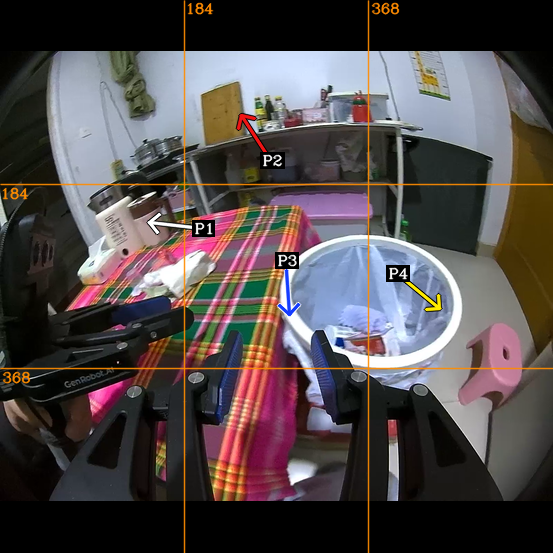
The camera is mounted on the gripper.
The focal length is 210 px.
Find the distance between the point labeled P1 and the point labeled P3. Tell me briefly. roughly 17.8 inches
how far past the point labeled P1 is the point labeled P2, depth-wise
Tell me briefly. 22.2 inches behind.
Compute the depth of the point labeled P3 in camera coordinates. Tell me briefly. It's 9.3 inches away.
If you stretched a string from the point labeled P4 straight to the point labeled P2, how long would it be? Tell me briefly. About 56.4 inches, straight-line.
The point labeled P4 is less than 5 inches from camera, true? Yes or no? No
